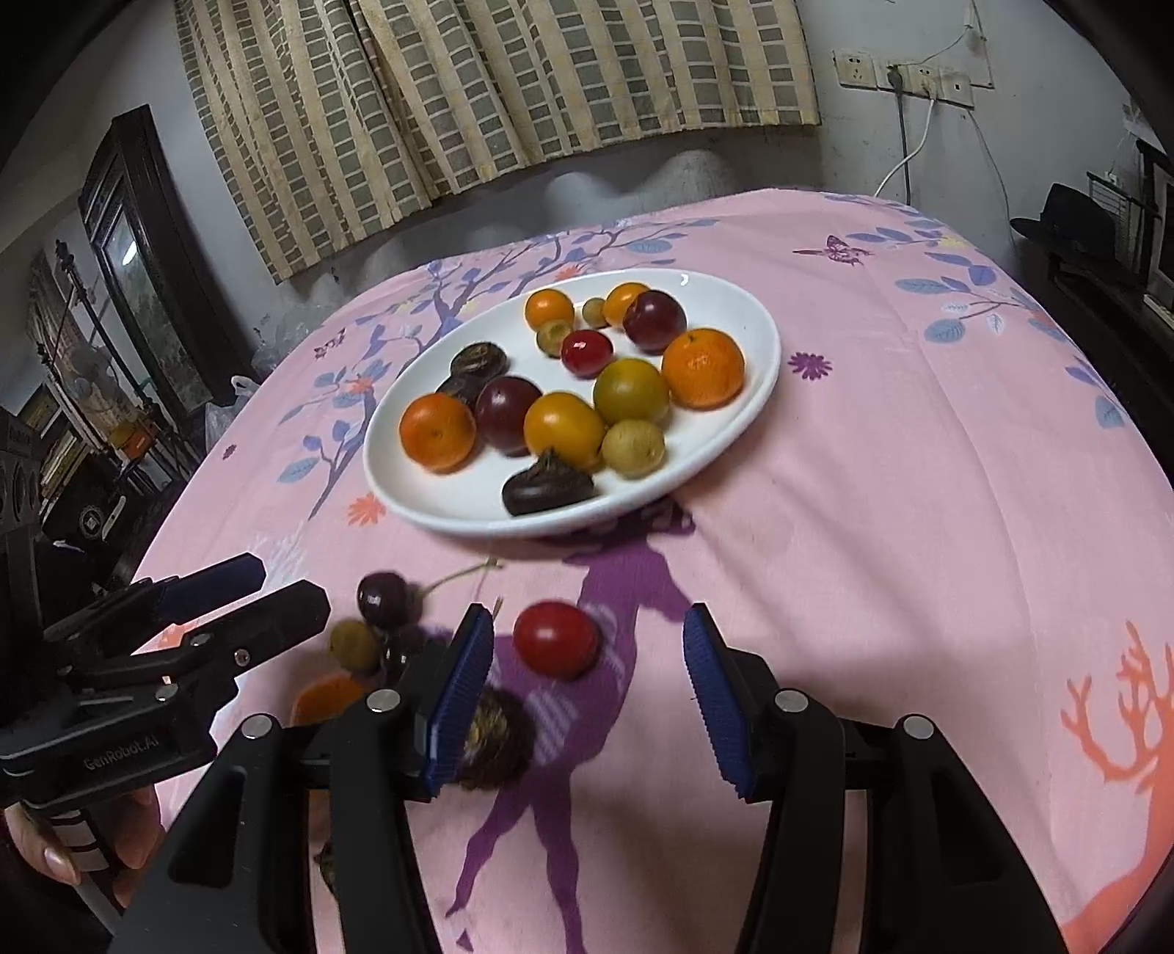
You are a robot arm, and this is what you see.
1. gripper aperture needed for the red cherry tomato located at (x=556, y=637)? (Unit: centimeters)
I'd say 3.2 centimeters.
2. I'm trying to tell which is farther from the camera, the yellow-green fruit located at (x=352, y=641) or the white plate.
I think the white plate.
